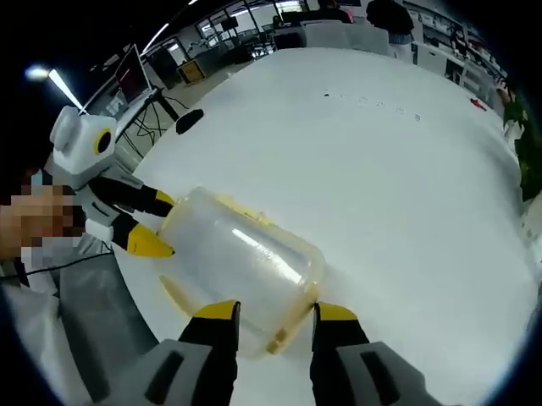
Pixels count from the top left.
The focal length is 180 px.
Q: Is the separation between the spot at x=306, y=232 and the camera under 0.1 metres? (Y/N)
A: N
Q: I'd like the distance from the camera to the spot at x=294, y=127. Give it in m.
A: Its depth is about 0.303 metres.
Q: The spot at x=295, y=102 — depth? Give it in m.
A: It's roughly 0.343 metres from the lens.
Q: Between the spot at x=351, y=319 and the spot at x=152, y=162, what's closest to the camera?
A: The nearer one is the spot at x=351, y=319.
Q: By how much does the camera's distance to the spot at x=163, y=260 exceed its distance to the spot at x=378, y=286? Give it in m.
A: 0.086 metres farther.
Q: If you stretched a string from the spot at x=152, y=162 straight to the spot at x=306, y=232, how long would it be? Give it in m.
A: About 0.488 metres.
